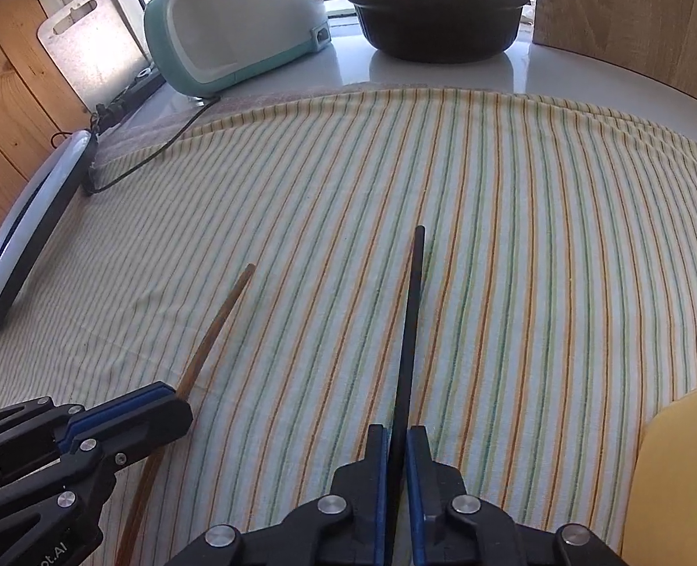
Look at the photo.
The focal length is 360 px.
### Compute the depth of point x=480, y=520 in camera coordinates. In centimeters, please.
around 6.4 centimeters

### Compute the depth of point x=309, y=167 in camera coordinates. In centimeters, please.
around 20.9 centimeters

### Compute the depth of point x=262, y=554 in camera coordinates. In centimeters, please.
around 6.0 centimeters

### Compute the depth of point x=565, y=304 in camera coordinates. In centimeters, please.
around 13.3 centimeters

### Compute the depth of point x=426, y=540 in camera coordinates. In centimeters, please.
around 6.2 centimeters

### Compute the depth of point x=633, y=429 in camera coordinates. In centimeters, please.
around 9.9 centimeters

